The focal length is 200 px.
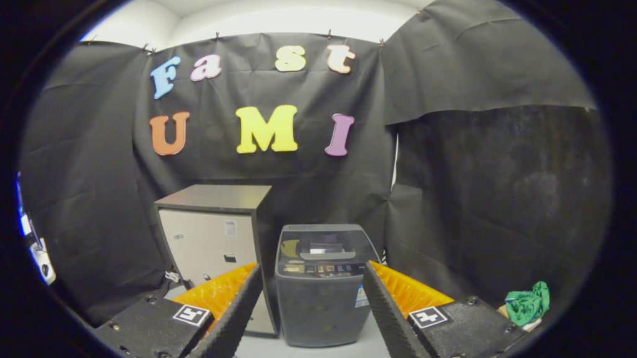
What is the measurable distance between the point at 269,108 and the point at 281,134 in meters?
0.157

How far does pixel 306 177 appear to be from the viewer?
3.172 ft

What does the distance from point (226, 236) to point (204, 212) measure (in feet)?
0.349

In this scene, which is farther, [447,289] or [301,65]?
[301,65]

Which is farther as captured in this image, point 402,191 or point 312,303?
point 402,191

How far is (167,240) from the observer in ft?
1.711

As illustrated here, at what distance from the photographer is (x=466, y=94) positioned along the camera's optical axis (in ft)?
1.513

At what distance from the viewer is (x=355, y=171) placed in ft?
3.303

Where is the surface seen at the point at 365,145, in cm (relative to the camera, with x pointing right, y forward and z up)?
(23.8, 99.8, 19.7)

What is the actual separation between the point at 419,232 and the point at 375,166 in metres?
0.452

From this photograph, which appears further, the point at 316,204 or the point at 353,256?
the point at 316,204

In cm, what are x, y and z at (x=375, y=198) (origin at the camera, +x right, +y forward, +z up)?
(30.6, 105.1, -12.0)

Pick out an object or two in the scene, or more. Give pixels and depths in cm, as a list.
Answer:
- closed-lid washing machine (322, 285): 55.4 cm

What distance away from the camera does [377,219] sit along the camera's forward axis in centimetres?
108.0

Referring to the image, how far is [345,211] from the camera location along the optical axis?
1033 mm

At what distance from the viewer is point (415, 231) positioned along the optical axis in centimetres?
87.9

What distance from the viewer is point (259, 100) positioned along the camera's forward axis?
842 millimetres

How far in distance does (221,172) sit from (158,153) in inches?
15.76
